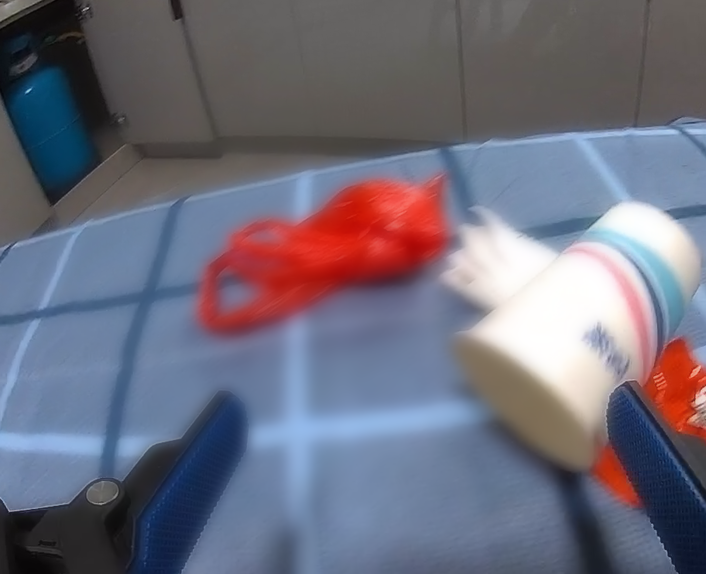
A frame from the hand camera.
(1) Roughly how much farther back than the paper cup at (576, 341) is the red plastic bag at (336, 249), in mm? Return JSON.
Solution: {"result_mm": 112}
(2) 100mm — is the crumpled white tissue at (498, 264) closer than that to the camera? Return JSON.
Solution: {"result": false}
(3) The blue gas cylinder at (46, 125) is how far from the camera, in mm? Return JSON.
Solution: {"result_mm": 1355}
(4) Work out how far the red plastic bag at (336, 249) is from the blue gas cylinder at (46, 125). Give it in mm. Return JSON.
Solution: {"result_mm": 1642}
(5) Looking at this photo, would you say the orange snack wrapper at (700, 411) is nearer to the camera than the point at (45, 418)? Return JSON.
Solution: {"result": true}
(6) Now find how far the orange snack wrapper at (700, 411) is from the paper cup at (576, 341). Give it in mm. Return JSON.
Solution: {"result_mm": 86}
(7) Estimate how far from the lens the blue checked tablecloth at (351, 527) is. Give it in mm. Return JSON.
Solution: {"result_mm": 166}
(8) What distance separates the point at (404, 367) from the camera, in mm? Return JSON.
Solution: {"result_mm": 212}
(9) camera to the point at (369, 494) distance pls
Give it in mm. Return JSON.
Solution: {"result_mm": 174}
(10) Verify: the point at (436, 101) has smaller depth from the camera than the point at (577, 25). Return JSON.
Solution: {"result": false}
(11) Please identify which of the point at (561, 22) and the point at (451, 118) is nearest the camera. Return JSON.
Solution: {"result": "point at (561, 22)"}
